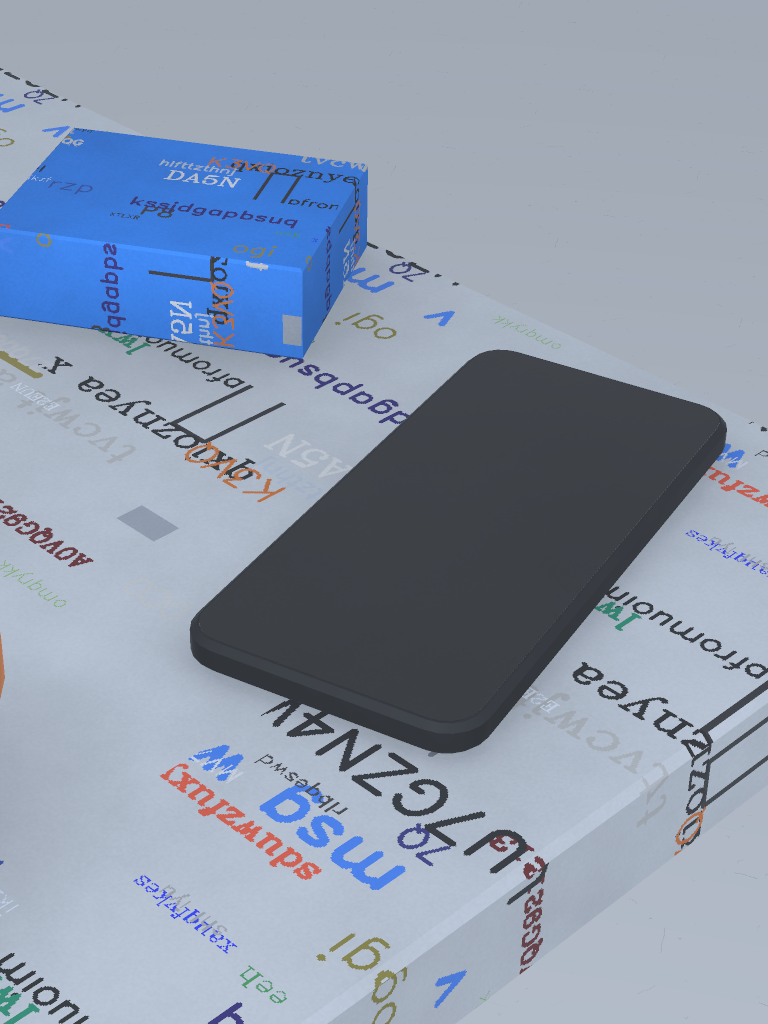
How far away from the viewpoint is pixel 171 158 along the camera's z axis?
2.049ft

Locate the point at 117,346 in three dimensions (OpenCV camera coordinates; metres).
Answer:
(-0.071, -0.044, 0.590)

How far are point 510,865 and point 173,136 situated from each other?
7.118ft

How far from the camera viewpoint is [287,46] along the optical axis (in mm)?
2750

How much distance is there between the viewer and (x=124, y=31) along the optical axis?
2781mm

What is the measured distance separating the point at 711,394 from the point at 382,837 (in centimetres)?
167.1

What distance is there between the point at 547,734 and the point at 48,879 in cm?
10.8

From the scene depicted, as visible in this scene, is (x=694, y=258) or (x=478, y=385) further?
(x=694, y=258)

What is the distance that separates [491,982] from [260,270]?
0.215 metres

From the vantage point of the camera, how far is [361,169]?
62.1 cm

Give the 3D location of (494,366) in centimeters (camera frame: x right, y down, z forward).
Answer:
(2.8, -3.7, 56.8)

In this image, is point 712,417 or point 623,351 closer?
point 712,417

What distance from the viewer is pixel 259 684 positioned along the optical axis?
1.532 feet

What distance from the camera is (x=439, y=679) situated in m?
0.460

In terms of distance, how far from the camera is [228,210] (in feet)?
1.961

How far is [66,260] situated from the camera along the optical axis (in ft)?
1.923

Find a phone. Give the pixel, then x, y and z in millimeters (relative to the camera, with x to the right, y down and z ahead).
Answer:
[461, 550], at (18, 9, 499)

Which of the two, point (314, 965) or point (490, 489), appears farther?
point (490, 489)
